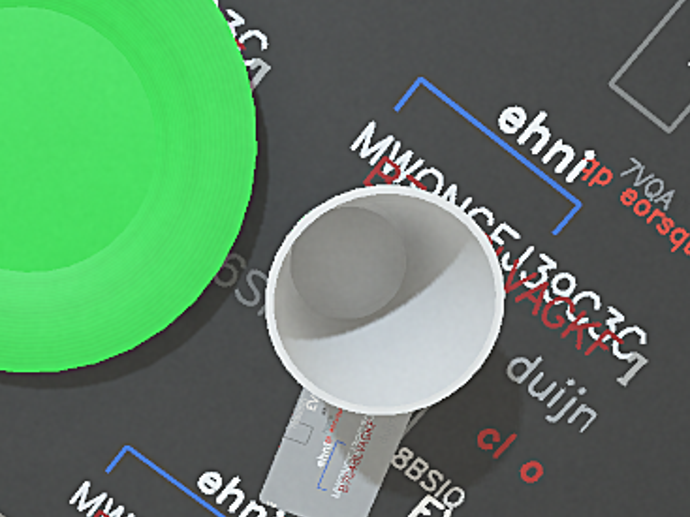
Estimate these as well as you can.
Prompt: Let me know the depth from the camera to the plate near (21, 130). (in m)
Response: 0.323 m, roughly.

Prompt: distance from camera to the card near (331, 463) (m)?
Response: Around 0.378 m.

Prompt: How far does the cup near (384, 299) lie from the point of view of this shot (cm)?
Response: About 36.4 cm.

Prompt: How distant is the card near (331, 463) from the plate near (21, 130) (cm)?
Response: ~22.2 cm

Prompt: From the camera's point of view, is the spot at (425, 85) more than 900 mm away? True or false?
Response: False.

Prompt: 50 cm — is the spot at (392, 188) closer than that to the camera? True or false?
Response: True.

